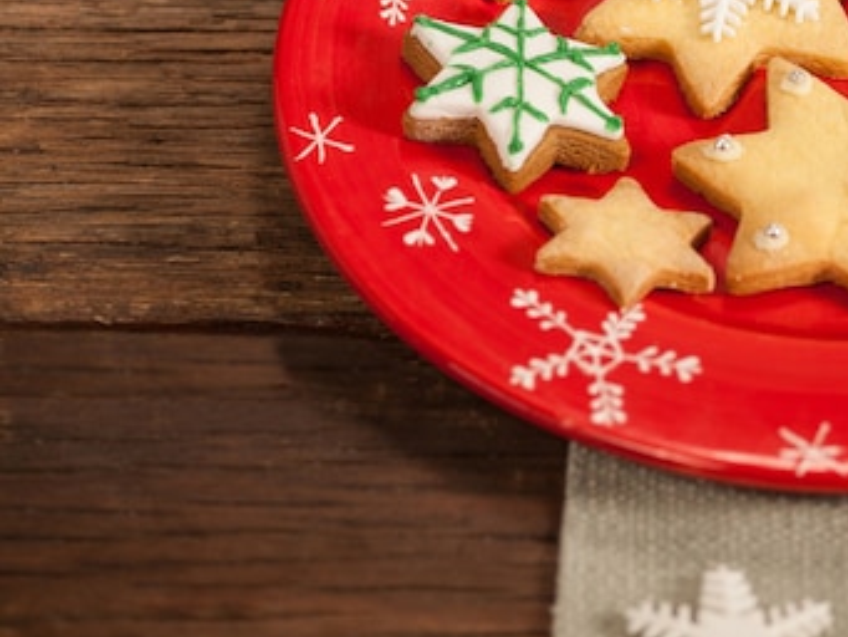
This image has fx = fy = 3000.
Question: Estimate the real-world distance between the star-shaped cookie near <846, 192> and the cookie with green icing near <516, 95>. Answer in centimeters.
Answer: approx 8 centimeters

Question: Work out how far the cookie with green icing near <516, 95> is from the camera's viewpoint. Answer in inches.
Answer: Around 28 inches.

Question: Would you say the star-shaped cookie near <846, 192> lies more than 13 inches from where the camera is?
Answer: yep

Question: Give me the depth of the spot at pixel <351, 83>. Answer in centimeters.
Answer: 72 centimeters or so.

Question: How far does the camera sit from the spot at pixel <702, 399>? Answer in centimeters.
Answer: I'd estimate 66 centimeters.

